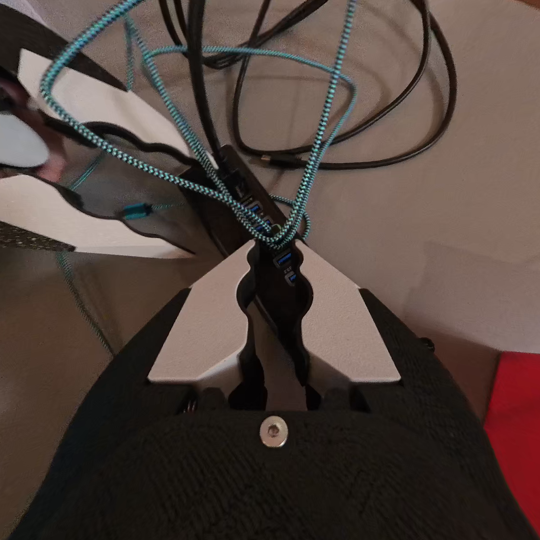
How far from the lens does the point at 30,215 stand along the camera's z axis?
12.0 centimetres

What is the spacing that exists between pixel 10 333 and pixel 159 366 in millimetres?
223

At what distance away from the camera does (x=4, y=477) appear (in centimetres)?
18.3

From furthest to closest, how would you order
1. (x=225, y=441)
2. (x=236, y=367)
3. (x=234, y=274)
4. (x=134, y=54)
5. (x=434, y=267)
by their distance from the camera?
(x=134, y=54) > (x=434, y=267) > (x=234, y=274) > (x=236, y=367) > (x=225, y=441)

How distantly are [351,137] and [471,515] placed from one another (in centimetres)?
21.6

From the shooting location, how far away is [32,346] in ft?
0.650

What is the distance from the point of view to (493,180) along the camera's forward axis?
0.568 feet

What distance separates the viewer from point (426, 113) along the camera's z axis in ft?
0.617

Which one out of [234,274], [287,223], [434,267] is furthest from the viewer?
[434,267]

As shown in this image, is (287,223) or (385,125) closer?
(287,223)

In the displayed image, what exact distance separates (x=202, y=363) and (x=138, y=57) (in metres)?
0.307

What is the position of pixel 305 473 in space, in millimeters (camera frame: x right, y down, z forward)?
(7, 37, 45)

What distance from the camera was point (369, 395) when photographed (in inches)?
2.39

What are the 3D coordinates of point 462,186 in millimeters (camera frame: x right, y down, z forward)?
(144, -63, 175)

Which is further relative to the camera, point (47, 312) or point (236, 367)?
point (47, 312)

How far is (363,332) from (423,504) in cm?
4.1

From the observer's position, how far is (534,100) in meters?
0.178

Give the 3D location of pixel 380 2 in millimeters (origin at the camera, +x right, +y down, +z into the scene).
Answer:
(101, -243, 211)

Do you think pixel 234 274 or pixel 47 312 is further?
pixel 47 312

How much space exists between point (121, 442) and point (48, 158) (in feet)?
0.585

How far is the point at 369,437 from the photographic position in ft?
0.163

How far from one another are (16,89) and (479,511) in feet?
0.717

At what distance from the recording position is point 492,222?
169mm
